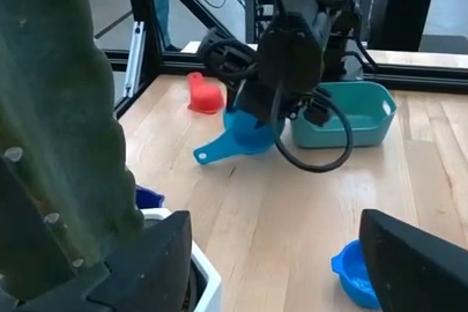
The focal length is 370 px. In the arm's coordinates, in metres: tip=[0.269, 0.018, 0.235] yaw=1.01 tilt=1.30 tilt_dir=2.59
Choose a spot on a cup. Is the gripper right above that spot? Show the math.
Cup: at (245, 133)
Where the gripper would land: below the image
Offset right in the image ≈ -0.015 m
Offset up in the image ≈ 0.362 m
Image right, in the arm's axes = (cos(yaw), sin(yaw)) = (cos(1.01), sin(1.01)) = (0.532, 0.847)
Image up, in the arm's axes = (-sin(yaw), cos(yaw)) = (-0.847, 0.532)
Move = offset right * image right + offset up * image up = -0.015 * (0.532, 0.847) + 0.362 * (-0.847, 0.532) = (-0.315, 0.180) m
New position = tip + move = (0.269, 0.018) + (-0.315, 0.180) = (-0.046, 0.198) m
Length of the move = sqrt((-0.315)^2 + 0.180^2) = 0.363 m
Lined up (within 0.02 m)? 0.363 >= 0.02, so no
